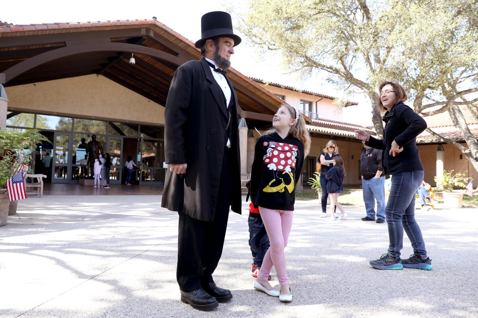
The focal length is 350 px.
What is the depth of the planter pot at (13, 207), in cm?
580.9
